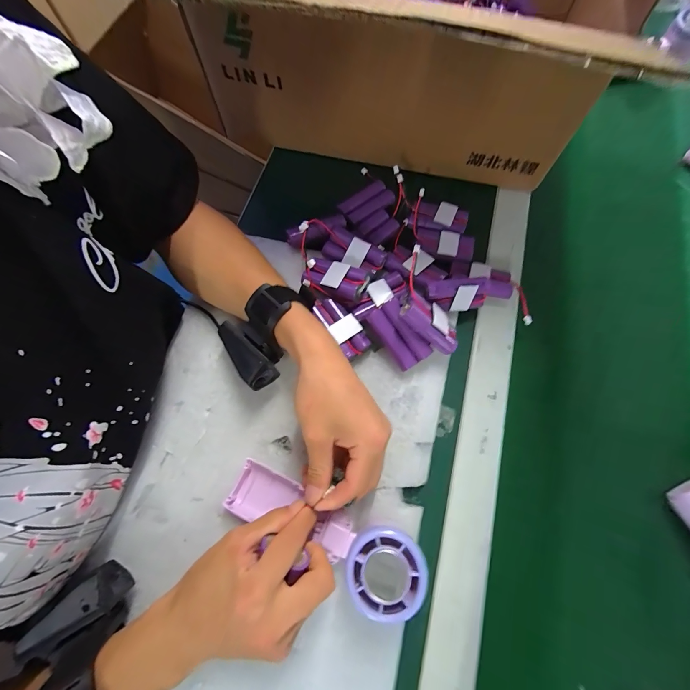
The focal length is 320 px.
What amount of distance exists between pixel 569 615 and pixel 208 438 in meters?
0.424

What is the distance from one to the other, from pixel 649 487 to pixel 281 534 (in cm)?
41.7

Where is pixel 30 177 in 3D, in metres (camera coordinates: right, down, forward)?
(-0.166, -0.088, 0.169)

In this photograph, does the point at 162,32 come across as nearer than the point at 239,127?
No

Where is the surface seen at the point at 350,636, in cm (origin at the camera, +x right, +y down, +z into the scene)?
(0.4, 23.2, 25.5)

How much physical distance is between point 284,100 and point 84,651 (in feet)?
1.685

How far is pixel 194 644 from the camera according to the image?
0.675ft

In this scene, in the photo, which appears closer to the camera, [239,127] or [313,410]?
[313,410]

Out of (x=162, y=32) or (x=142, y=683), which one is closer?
(x=142, y=683)

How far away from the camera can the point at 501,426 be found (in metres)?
0.312

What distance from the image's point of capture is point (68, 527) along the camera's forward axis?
206mm

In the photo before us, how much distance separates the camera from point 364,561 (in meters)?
0.226

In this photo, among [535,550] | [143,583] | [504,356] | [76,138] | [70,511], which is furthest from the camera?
[535,550]

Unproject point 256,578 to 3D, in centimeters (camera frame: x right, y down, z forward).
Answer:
(-5.6, 14.7, 20.2)

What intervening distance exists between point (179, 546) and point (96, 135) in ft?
0.974

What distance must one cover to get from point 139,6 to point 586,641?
121.6 centimetres

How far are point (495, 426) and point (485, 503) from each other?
0.070 meters

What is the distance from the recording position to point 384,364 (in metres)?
0.327

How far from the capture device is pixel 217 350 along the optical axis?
0.327 meters

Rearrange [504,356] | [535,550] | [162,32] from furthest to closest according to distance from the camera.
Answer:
[162,32] > [535,550] > [504,356]

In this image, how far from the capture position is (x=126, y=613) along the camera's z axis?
248 mm

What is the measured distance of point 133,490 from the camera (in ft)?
0.916

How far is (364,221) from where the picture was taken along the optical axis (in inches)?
14.57
